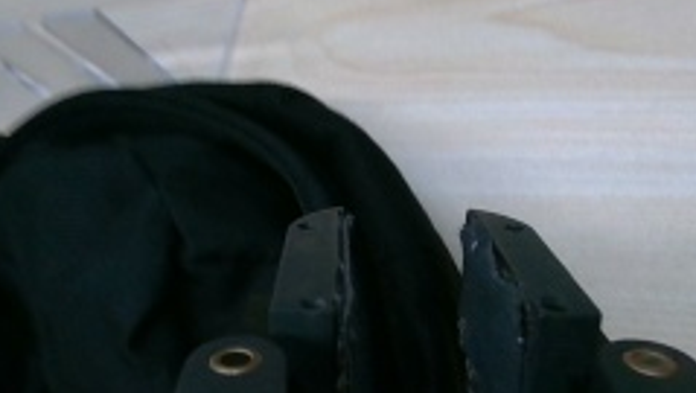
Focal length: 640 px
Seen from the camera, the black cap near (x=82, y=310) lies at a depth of 0.168 m.
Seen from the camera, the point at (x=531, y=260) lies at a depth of 0.085 m.
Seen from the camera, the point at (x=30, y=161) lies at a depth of 0.206 m.
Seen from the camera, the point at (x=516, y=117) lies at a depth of 0.214 m.
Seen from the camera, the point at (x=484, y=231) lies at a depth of 0.096 m.
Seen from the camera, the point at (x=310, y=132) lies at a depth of 0.186 m.
